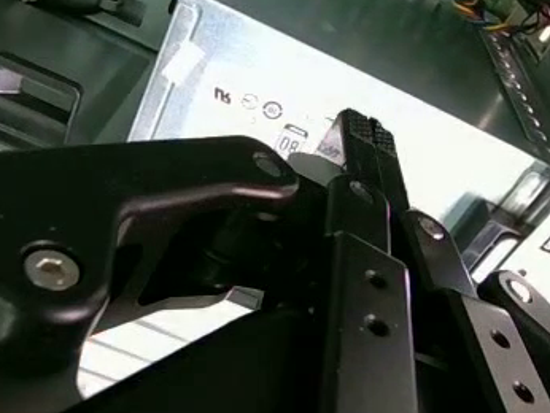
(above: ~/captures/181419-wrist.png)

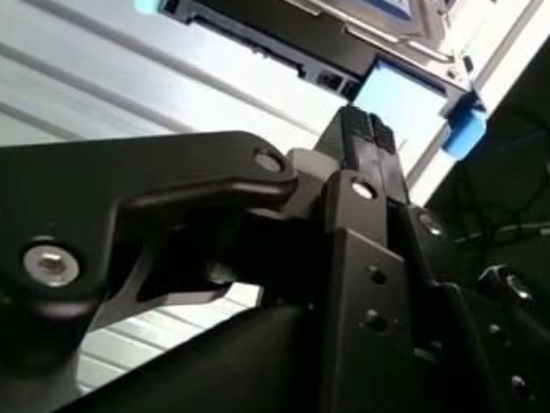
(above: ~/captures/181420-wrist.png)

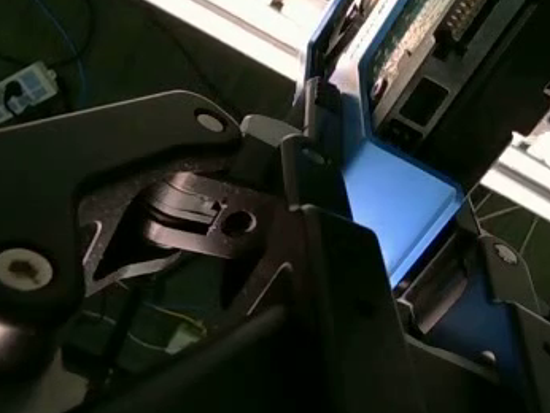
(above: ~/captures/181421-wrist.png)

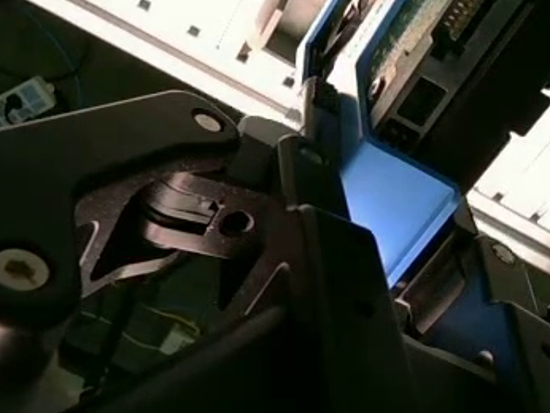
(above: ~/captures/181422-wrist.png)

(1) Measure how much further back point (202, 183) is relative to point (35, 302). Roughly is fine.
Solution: 0.04 m.
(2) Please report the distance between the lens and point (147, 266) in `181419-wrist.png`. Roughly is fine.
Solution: 0.10 m.
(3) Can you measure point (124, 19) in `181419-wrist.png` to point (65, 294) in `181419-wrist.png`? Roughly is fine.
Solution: 0.31 m.
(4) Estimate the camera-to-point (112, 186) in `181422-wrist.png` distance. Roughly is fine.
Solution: 0.09 m.
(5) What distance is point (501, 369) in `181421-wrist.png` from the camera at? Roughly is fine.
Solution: 0.09 m.
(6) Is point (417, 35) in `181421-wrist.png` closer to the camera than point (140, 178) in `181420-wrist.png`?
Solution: No.
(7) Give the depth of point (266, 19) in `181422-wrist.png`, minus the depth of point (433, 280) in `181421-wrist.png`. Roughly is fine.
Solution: 0.30 m.
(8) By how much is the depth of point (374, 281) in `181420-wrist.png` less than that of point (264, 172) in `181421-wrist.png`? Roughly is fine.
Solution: 0.02 m.
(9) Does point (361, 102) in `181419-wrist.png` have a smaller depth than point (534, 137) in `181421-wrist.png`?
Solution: Yes.
